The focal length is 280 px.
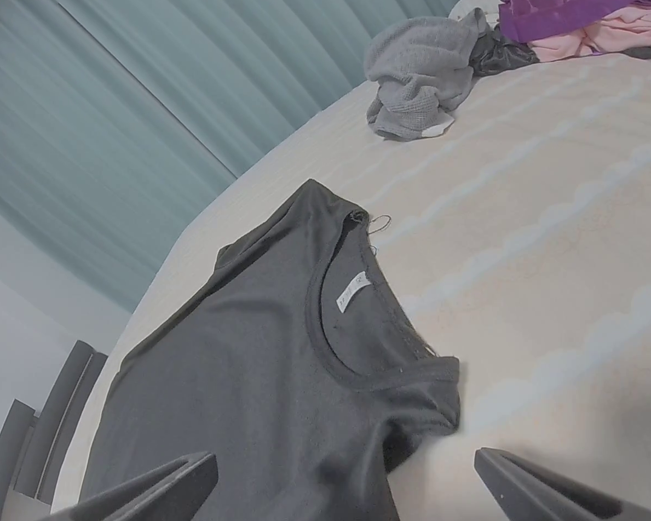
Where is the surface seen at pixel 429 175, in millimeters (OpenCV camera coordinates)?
(96, -82, 257)

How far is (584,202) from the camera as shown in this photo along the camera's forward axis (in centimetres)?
13.3

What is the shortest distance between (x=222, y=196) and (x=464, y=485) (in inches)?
51.45

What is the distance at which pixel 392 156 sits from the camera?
33.7 centimetres

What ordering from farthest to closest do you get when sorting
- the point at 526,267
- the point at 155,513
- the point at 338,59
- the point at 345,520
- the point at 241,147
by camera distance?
the point at 241,147, the point at 338,59, the point at 526,267, the point at 345,520, the point at 155,513

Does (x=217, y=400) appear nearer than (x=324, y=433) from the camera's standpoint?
No

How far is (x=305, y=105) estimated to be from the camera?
1377mm

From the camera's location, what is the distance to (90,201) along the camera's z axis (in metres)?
1.661

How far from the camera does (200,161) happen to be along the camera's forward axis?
5.050ft

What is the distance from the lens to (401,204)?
25.0 cm

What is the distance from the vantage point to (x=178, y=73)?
125.5 centimetres

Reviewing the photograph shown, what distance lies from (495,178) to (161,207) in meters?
1.946

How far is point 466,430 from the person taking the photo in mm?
98

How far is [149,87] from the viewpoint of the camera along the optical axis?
50.34 inches

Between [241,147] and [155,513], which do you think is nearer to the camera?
[155,513]

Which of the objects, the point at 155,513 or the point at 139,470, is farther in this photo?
the point at 139,470

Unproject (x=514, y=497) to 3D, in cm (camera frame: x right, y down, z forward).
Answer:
(5.3, 6.3, 5.1)

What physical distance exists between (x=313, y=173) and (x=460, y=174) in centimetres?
30.9

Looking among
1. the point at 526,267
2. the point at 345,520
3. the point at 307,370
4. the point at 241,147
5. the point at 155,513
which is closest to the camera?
the point at 155,513

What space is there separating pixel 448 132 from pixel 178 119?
1563 mm

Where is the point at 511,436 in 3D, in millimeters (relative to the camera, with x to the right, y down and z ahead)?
(75, 67, 85)

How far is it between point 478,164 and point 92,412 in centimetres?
91.9

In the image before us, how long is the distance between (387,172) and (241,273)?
222 millimetres
